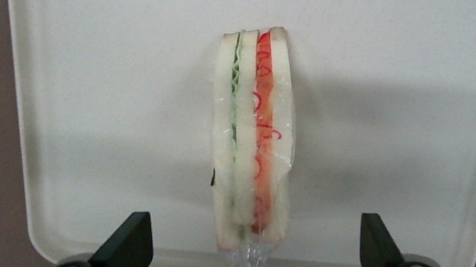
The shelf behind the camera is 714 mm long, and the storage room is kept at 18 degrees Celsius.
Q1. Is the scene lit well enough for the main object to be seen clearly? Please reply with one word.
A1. Yes

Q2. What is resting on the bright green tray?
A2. The tray is white; a sandwich.

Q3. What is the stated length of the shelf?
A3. 714 mm

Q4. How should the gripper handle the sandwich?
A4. Gently, to avoid crushing it.

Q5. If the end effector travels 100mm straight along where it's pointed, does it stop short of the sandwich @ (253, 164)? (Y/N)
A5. N

